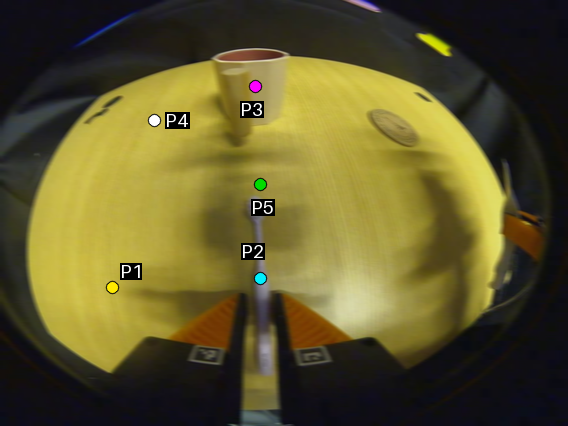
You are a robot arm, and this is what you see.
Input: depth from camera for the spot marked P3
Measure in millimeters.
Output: I'd estimate 136 mm.
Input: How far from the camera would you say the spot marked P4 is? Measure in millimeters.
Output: It's roughly 194 mm from the lens.
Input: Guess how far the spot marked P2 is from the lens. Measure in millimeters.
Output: That's 136 mm.
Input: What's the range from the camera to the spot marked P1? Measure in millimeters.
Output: Depth: 113 mm.
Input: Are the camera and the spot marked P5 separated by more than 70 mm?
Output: yep
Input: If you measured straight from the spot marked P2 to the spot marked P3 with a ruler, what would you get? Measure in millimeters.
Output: 190 mm
